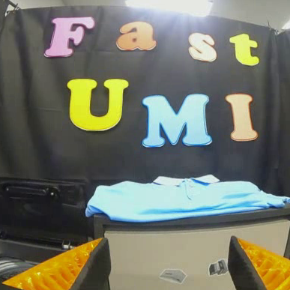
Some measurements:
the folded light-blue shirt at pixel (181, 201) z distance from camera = 448 mm
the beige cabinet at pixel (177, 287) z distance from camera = 390 mm
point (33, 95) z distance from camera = 1176 mm
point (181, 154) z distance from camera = 1213 mm
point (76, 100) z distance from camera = 1234 mm
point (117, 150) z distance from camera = 1224 mm
